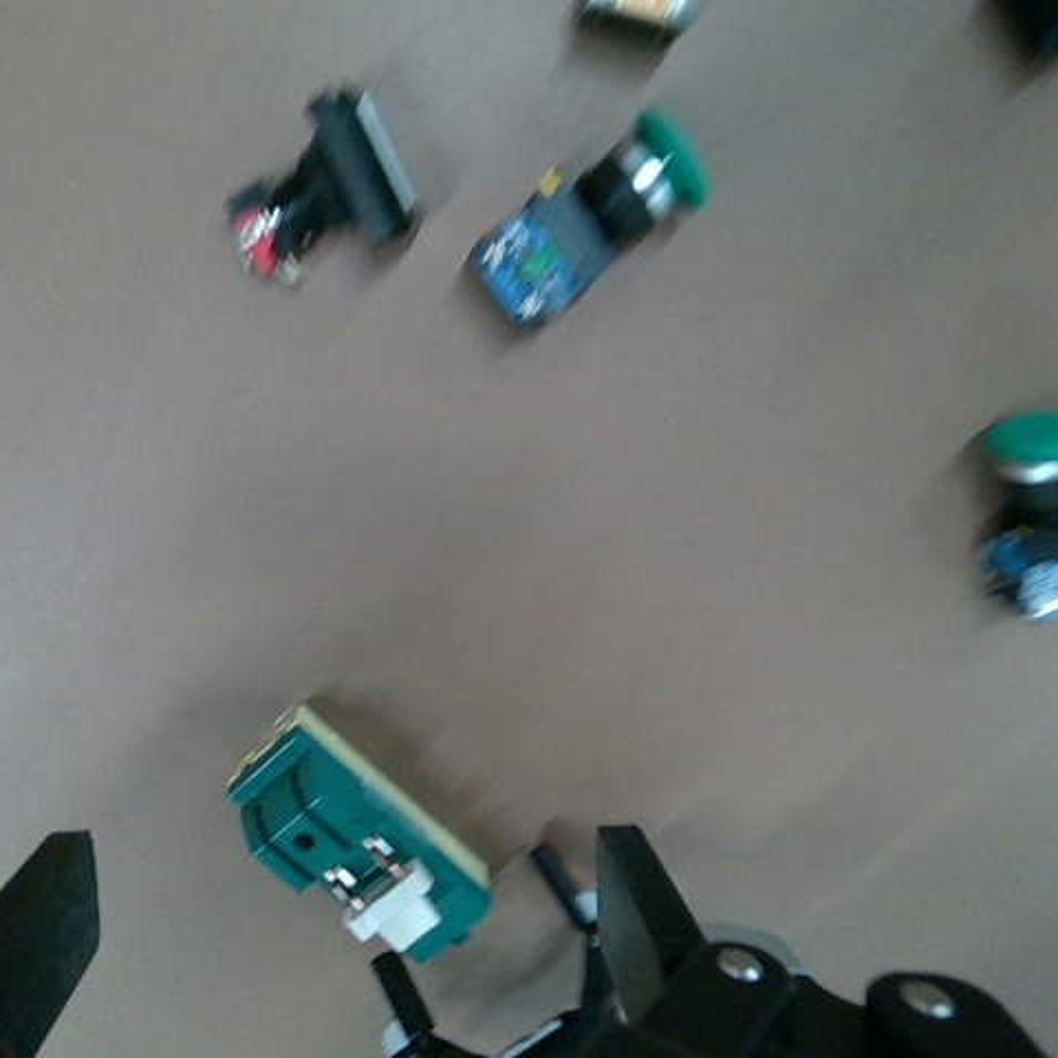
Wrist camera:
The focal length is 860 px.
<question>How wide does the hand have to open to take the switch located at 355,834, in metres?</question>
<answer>I'd estimate 0.051 metres.</answer>
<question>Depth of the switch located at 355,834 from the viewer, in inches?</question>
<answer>Looks like 13.3 inches.</answer>
